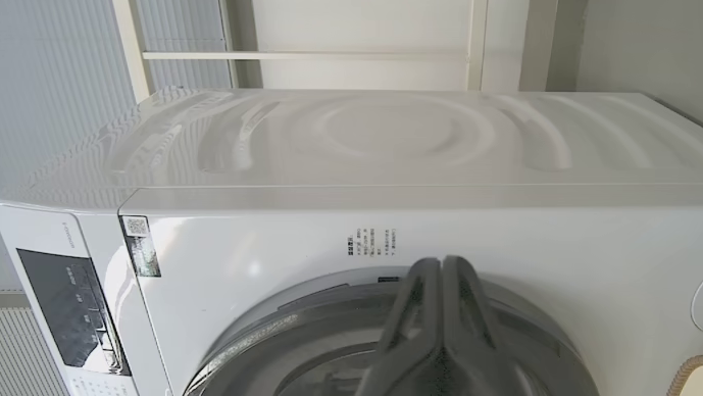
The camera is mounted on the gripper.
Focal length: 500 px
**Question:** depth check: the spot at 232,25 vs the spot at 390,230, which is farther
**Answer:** spot at 232,25

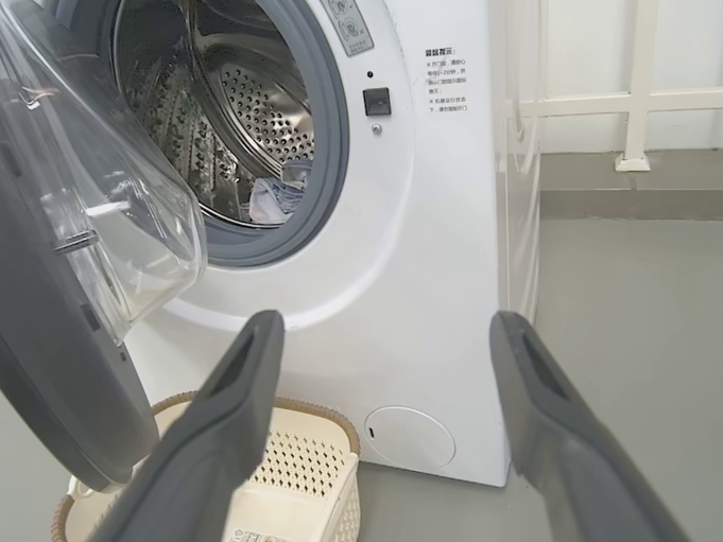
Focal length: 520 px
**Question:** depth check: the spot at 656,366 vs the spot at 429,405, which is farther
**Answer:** spot at 656,366

